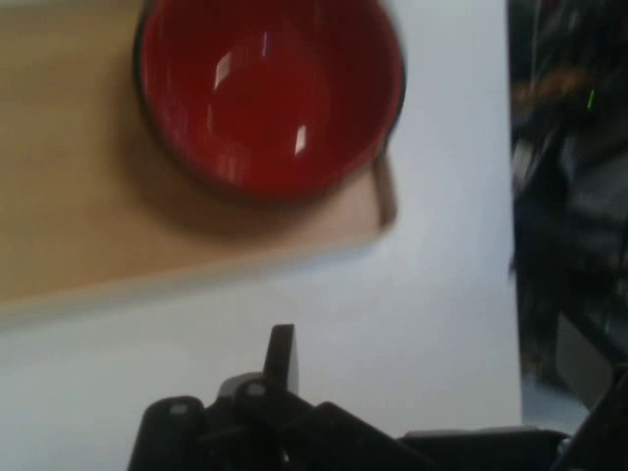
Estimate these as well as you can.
As far as I can tell, the spot at pixel (323, 293) is 0.39 m from the camera.
From the lens, the spot at pixel (56, 232) is about 0.37 m away.
The camera sees the spot at pixel (397, 302) at a depth of 0.40 m.
